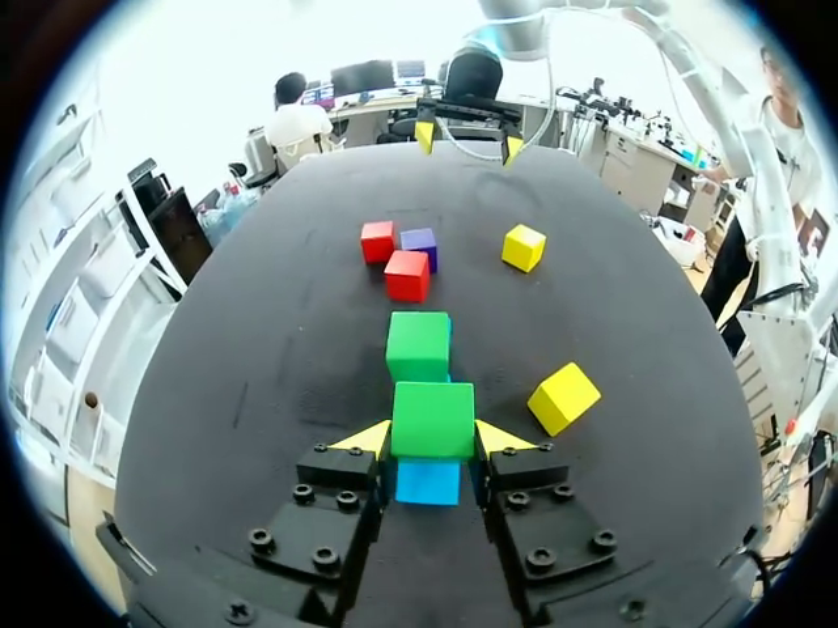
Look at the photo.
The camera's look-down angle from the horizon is 49 degrees.
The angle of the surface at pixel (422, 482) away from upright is 86 degrees.
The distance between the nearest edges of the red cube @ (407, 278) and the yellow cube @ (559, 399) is 4.6 in.
